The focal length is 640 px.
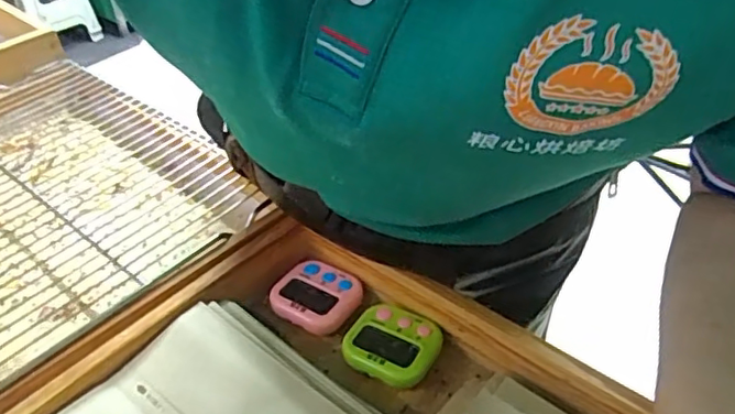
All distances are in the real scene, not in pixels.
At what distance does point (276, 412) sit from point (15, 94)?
51.5cm

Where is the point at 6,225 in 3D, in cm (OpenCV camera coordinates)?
(-36.7, 1.8, 65.0)

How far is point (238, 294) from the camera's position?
48.2 cm

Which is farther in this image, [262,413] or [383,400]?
[383,400]

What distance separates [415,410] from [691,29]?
315mm

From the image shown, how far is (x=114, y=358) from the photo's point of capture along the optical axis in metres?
0.43

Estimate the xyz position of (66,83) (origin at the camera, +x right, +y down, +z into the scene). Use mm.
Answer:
(-347, -143, 737)

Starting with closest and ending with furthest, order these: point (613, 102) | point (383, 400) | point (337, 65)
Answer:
point (613, 102) → point (337, 65) → point (383, 400)

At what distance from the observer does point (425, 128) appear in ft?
0.81

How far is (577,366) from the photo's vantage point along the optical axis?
1.319 feet

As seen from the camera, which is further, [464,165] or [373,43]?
[464,165]

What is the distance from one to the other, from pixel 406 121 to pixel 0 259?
1.747 ft

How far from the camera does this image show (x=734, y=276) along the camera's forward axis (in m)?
0.27

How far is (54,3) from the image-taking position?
2.43 m

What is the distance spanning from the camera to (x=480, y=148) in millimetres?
250

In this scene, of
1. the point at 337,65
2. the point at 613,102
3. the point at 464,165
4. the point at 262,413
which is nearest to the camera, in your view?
the point at 613,102

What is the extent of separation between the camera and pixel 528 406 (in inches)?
16.10

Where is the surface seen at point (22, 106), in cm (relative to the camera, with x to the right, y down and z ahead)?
(-38.0, -11.1, 70.6)

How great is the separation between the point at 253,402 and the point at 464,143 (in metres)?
0.25

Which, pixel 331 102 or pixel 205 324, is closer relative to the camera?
pixel 331 102

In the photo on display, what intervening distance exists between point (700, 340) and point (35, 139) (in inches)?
26.91

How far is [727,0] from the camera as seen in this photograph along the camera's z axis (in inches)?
7.45

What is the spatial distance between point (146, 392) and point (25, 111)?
0.43m
